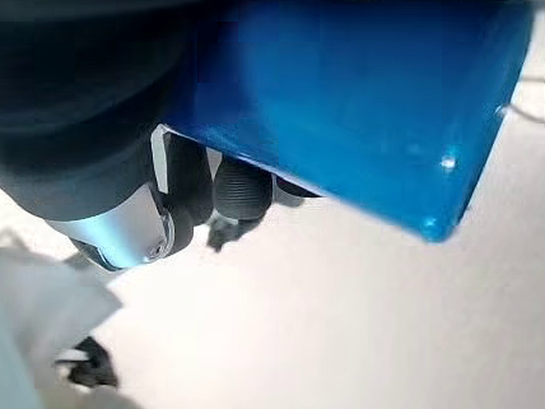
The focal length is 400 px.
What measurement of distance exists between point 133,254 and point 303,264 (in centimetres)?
56.0

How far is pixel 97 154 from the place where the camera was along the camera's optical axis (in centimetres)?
6.7

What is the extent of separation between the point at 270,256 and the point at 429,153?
62.2 centimetres

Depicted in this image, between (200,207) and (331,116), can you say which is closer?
(331,116)

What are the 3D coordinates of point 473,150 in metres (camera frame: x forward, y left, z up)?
(0.069, -0.034, 0.009)

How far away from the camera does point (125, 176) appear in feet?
0.263

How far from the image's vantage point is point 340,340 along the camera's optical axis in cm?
67.8

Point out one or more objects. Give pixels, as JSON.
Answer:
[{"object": "blue grip", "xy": [360, 128]}]

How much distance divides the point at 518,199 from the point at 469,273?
114mm

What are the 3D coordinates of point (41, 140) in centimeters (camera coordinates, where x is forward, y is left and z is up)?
(6.1, 3.5, 1.0)

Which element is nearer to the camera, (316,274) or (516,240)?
(516,240)

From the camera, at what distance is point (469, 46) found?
0.067m

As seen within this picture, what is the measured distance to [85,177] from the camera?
7.2cm

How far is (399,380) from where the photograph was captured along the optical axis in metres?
0.647

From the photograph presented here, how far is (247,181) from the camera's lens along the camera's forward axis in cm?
12.2

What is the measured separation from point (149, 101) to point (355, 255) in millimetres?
555

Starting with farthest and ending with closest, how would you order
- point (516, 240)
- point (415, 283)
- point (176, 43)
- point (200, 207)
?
point (415, 283) > point (516, 240) > point (200, 207) > point (176, 43)

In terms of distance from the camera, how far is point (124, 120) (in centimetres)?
6.6
